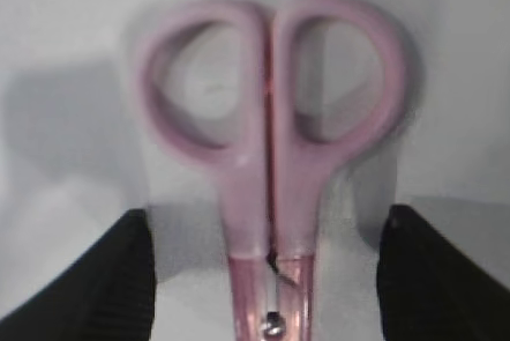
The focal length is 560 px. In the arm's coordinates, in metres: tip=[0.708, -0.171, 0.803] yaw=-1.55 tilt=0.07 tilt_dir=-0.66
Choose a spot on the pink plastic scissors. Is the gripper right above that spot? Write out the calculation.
Pink plastic scissors: at (271, 138)
Going straight down, the gripper lands at: (264, 223)
Gap right in the image ≈ 0.001 m
Gap up in the image ≈ 0.019 m
Image right, in the arm's axes = (cos(yaw), sin(yaw)) = (cos(-1.55), sin(-1.55)) = (0.021, -1.000)
Image up, in the arm's axes = (-sin(yaw), cos(yaw)) = (1.000, 0.021)
Move = gap right * image right + gap up * image up = 0.001 * (0.021, -1.000) + 0.019 * (1.000, 0.021) = (0.019, -0.001) m
Goal = tip + move = (0.708, -0.171) + (0.019, -0.001) = (0.727, -0.172) m
Length of the move = sqrt(0.019^2 + (-0.001)^2) = 0.019 m
Lined up (within 0.02 m)? 0.019 < 0.02, so yes
